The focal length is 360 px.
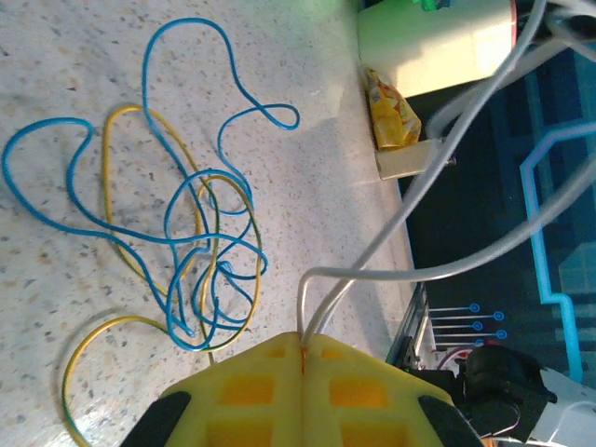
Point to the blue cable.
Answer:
(193,22)

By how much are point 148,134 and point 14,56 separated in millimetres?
54

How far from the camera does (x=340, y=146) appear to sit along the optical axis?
0.40 metres

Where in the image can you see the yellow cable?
(131, 107)

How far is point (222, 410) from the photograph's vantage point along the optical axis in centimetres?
5.9

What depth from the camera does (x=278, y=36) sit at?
0.30m

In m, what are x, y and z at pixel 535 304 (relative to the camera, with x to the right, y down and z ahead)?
(0.430, 0.146, 0.649)

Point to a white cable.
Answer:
(372, 246)

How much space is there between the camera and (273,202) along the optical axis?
251 millimetres

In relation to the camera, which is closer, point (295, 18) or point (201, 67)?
point (201, 67)

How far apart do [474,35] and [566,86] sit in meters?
0.23

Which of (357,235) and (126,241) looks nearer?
(126,241)

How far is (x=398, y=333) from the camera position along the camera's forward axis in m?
0.49

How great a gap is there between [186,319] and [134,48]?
4.91 inches

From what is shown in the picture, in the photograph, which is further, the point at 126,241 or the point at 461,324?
the point at 461,324

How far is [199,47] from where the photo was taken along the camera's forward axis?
0.20 meters

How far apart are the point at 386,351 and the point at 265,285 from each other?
0.887 ft

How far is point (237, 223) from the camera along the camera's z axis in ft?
0.69

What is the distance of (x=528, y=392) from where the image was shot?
13.72 inches

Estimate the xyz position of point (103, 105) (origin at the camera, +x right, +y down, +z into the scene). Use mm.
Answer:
(-77, -47, 143)
